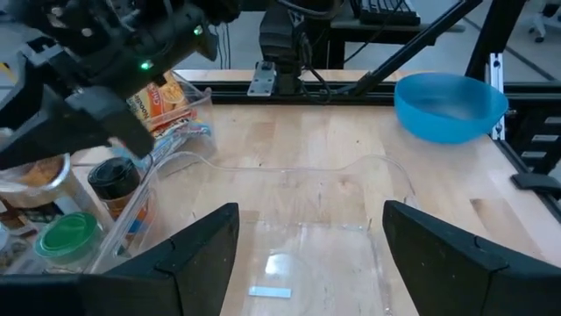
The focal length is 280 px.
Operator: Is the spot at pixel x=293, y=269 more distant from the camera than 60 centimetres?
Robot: no
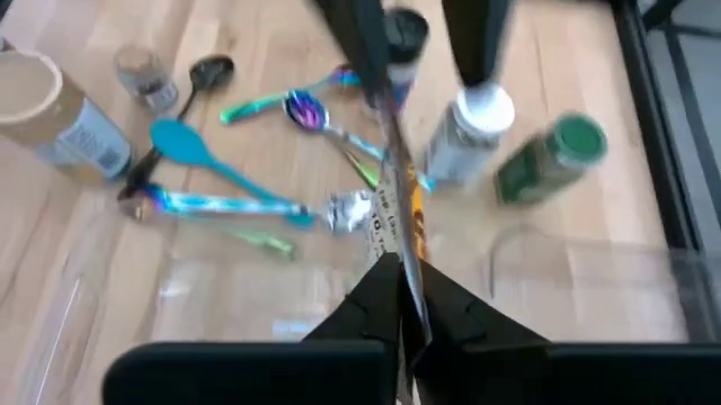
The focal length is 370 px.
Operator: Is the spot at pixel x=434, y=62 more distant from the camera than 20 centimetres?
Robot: yes
